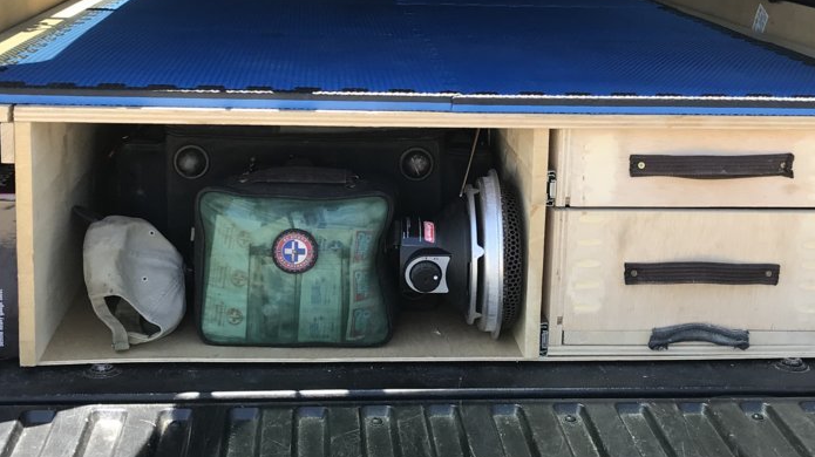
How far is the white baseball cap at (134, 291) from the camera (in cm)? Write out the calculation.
Edge pixels: (124, 215), (124, 351)
Physical span ≈ 28.8 cm
Apparent span = 351 − 215 = 136 px
Focal length ≈ 1070 px
Depth = focal length × physical span ÷ apparent span = 1070 × 28.8 ÷ 136 = 226.6 cm
